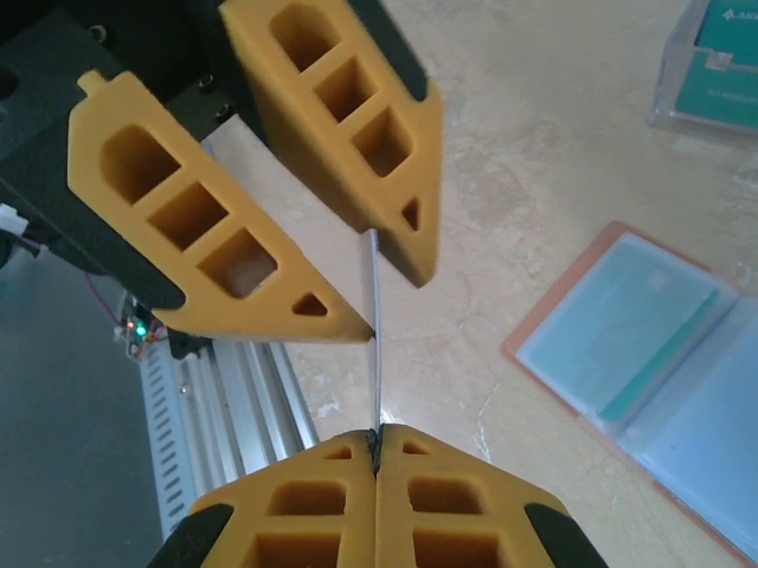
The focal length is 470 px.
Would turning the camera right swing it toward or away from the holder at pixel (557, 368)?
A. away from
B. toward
B

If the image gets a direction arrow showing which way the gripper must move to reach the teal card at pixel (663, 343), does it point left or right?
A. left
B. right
B

